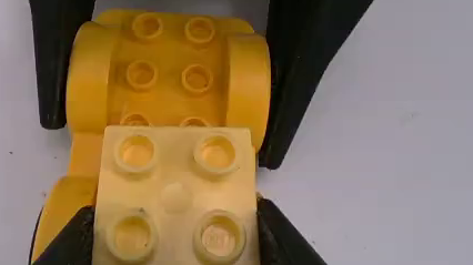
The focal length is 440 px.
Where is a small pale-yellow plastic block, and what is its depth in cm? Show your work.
Position in the image: (175, 247)
Opposite edges: (96, 228), (255, 228)
Span in pixels = 255 - 96 = 159 px
Real span ≈ 3.1 cm
Depth = focal length × real span / span in pixels = 440 × 3.1 / 159 = 8.6 cm
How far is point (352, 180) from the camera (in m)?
0.138
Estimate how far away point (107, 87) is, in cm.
11.6
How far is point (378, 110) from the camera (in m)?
0.149
